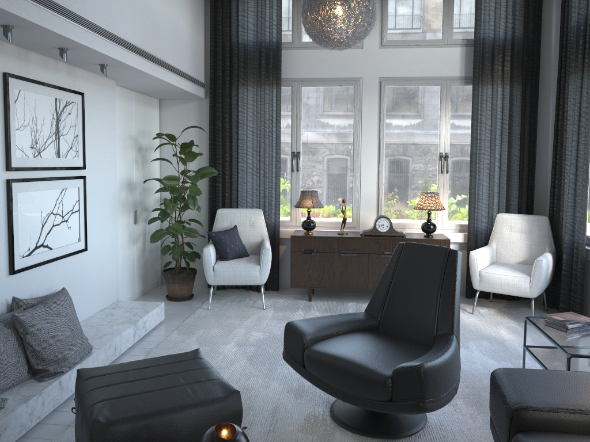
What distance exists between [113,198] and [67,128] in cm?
82

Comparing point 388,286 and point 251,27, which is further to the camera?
point 251,27

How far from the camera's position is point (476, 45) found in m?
4.63

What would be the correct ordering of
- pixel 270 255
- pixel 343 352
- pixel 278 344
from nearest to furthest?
pixel 343 352, pixel 278 344, pixel 270 255

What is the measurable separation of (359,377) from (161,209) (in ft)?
10.1

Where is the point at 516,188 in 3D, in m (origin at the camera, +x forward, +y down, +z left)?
(4.68, -0.11, -2.03)

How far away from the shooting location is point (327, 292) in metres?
5.01

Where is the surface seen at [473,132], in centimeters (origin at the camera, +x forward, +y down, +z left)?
(468, -62, -164)

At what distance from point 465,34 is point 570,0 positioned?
0.88 m

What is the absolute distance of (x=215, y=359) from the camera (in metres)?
3.25

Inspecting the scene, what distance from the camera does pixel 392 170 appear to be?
16.2 feet

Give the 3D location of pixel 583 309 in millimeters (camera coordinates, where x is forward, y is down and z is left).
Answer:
(4136, 882, -2336)

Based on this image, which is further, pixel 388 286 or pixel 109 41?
pixel 109 41

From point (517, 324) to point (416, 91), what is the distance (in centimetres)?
228

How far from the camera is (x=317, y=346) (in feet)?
8.22

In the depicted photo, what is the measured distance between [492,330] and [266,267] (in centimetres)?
186

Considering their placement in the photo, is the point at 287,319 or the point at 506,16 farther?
the point at 506,16

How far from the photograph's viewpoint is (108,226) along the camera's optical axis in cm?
389

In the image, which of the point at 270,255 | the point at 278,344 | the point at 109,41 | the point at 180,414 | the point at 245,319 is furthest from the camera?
the point at 270,255

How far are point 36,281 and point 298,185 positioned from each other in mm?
2634

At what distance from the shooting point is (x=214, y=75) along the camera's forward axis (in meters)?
4.95

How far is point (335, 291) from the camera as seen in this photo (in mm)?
5038

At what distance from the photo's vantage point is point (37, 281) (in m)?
3.03
